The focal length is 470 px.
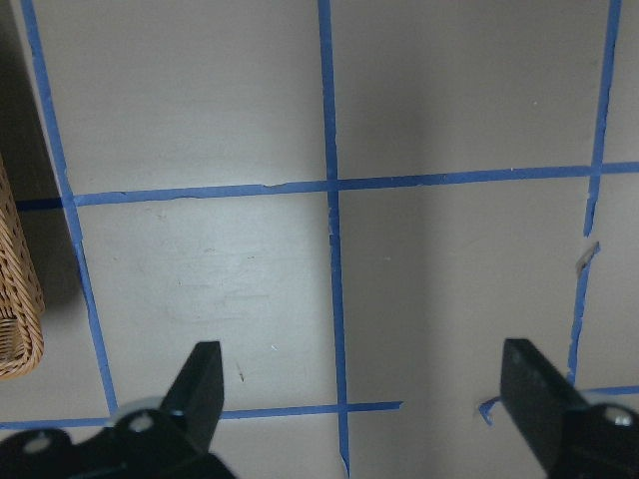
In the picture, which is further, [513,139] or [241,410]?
[241,410]

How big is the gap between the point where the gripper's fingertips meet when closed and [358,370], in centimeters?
33.7

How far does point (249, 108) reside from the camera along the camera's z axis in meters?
0.401

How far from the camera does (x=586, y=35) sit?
390 mm

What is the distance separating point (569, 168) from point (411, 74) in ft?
0.552

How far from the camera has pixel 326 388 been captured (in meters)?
0.486

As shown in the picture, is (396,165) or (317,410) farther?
(317,410)

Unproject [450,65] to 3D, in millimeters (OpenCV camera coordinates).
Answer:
(104, -146, 395)

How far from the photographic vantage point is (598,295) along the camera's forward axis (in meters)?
0.462

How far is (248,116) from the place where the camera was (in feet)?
1.324

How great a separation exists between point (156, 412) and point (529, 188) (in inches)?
15.85

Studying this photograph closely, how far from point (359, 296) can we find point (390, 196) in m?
0.104

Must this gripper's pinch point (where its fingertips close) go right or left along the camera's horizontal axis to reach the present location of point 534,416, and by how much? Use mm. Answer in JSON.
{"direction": "right", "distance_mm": 42}

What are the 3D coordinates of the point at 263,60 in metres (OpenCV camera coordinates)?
(-0.054, -0.148, 0.390)

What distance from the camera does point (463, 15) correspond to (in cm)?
38.4

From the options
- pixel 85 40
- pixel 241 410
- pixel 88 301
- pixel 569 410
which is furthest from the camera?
pixel 241 410

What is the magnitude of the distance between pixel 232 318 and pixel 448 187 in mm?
243

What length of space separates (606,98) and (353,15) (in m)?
0.231

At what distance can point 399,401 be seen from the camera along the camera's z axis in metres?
0.493

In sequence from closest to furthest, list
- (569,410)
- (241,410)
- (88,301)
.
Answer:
(569,410) < (88,301) < (241,410)

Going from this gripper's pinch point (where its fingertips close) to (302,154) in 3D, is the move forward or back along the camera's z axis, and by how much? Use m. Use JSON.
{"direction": "forward", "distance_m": 0.255}

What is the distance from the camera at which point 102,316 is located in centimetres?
45.6

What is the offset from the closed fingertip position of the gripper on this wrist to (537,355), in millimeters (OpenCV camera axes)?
(47, -6, -30)

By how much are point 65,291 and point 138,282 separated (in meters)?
0.071

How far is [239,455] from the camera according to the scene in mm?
509

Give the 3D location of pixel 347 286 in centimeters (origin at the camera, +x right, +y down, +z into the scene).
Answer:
(2.0, 4.8, 45.3)

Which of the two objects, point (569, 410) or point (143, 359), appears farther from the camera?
point (143, 359)
